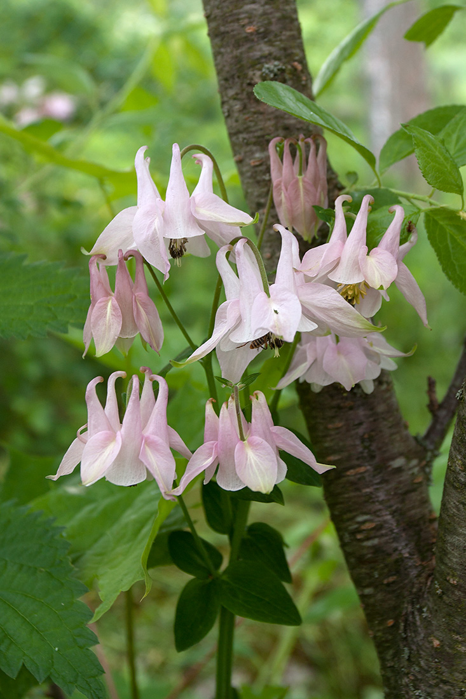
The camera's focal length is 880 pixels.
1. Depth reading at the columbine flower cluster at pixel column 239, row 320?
280 millimeters
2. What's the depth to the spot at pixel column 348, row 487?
376 millimeters
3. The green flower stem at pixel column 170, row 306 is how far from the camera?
320 millimeters
